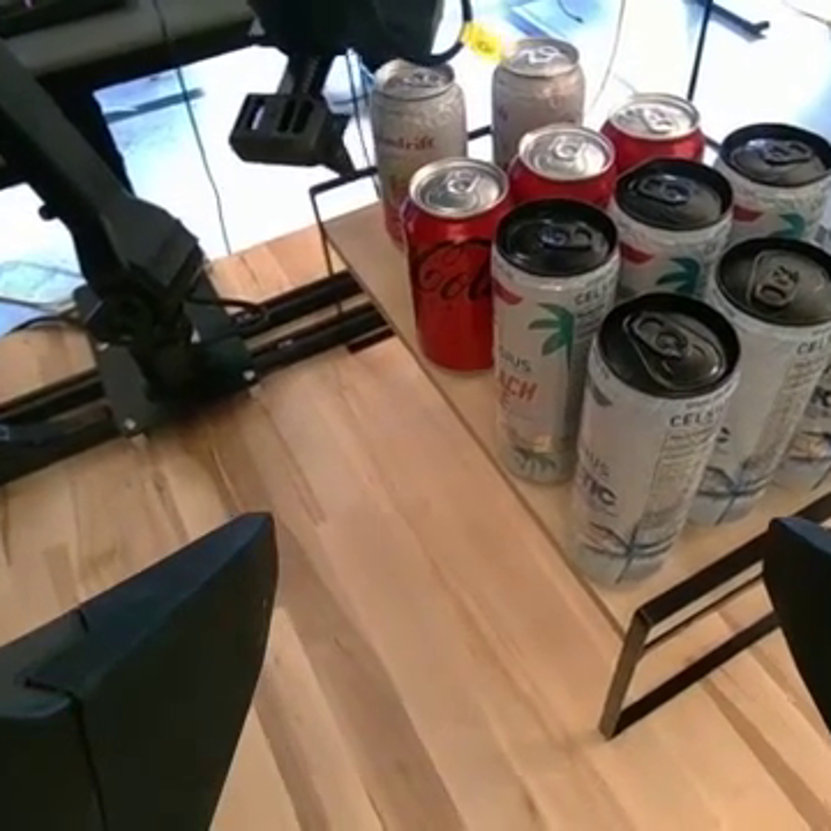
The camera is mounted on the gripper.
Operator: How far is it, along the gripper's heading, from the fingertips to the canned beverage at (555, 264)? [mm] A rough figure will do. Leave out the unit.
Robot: 226
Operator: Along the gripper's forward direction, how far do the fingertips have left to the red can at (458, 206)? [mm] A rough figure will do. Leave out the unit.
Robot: 318
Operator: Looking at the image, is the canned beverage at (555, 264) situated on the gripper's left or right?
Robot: right
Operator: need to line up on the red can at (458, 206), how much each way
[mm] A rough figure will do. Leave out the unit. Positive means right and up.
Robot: [-17, 20]
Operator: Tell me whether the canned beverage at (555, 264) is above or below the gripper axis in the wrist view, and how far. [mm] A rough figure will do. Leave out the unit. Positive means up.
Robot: 4
